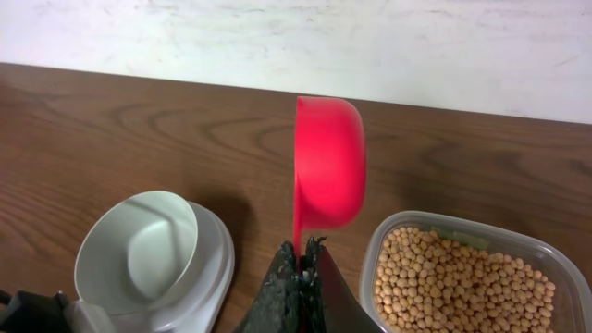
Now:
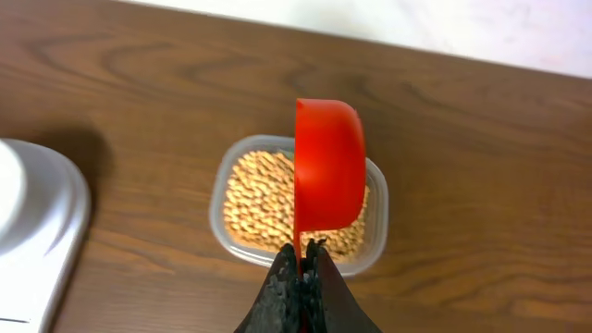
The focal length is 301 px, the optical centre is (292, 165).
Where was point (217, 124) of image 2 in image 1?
hidden
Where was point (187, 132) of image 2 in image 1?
hidden
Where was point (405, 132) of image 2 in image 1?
[585, 219]
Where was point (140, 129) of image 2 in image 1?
[282, 198]
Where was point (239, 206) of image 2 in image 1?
[390, 286]
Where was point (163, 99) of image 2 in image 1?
hidden
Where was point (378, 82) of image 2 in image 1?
[535, 160]
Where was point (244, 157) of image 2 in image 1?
[395, 233]
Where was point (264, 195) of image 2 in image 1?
[418, 277]
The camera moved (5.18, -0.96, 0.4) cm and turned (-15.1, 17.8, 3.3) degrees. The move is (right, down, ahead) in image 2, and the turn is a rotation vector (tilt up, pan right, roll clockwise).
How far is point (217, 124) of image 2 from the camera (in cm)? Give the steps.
Same point in image 1: hidden, so can't triangulate
Depth ≈ 37.5 cm
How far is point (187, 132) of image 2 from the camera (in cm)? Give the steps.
Same point in image 1: hidden, so can't triangulate
Depth ≈ 36.7 cm
